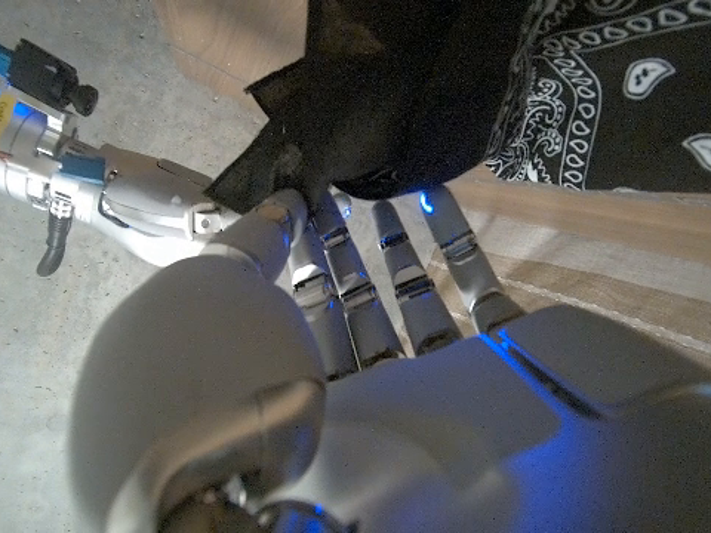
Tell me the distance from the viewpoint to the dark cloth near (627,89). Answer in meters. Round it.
Around 0.18 meters.

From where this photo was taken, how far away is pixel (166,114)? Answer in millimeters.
Maybe 663 millimeters.

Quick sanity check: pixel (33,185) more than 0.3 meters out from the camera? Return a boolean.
false

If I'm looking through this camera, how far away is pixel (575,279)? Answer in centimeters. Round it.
Maybe 66 centimeters.

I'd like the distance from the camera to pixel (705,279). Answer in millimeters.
I'd say 514 millimeters.

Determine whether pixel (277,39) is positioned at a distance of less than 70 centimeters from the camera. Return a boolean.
true

